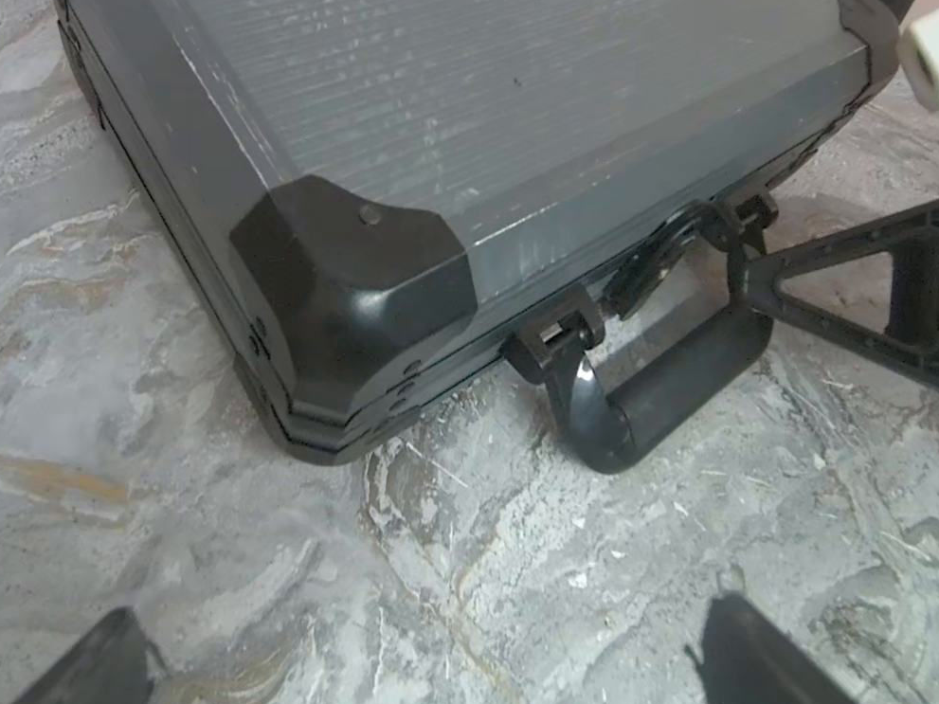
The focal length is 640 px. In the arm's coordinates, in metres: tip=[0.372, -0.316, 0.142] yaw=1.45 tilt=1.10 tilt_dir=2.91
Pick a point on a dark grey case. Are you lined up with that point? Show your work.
Dark grey case: pixel (440, 35)
Spot straight below the gripper: (341, 690)
Offset right in the image ≈ 0.008 m
Offset up in the image ≈ 0.161 m
Image right, in the arm's axes = (cos(yaw), sin(yaw)) = (cos(1.45), sin(1.45)) = (0.121, 0.993)
Image up, in the arm's axes = (-sin(yaw), cos(yaw)) = (-0.993, 0.121)
Move = offset right × image right + offset up × image up = 0.008 × (0.121, 0.993) + 0.161 × (-0.993, 0.121) = (-0.159, 0.027) m
Target = tip + move = (0.372, -0.316) + (-0.159, 0.027) = (0.213, -0.289) m
Distance to move = √((-0.159)² + 0.027²) = 0.161 m
Lined up (within 0.02 m)? 0.161 ≥ 0.02, so no
